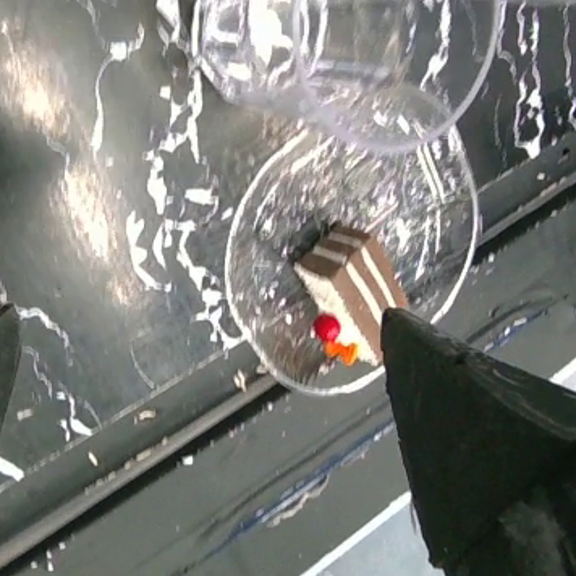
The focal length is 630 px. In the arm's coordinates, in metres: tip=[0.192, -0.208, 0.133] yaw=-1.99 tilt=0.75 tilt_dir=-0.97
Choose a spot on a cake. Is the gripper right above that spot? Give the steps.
Cake: at (348, 274)
Spot straight below the gripper: (65, 215)
Offset right in the image ≈ 0.124 m
Offset up in the image ≈ -0.033 m
Image right, in the arm's axes = (cos(yaw), sin(yaw)) = (cos(-1.99), sin(-1.99)) = (-0.407, -0.913)
Image up, in the arm's axes = (-sin(yaw), cos(yaw)) = (0.913, -0.407)
Move = offset right × image right + offset up × image up = 0.124 × (-0.407, -0.913) + (-0.033) × (0.913, -0.407) = (-0.081, -0.100) m
Target = tip + move = (0.192, -0.208) + (-0.081, -0.100) = (0.111, -0.308) m
Length of the move = √((-0.081)² + (-0.100)²) = 0.129 m
Lined up (within 0.02 m)? 0.129 ≥ 0.02, so no
